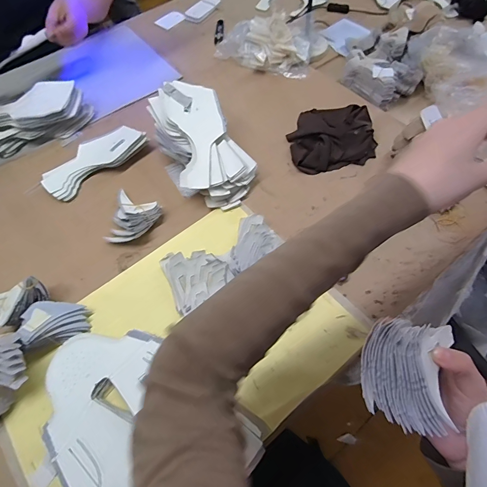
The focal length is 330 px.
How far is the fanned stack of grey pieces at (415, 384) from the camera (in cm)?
30.1
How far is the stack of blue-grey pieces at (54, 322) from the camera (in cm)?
46.9
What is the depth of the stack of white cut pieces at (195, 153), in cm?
58.3
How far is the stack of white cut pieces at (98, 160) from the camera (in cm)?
63.2
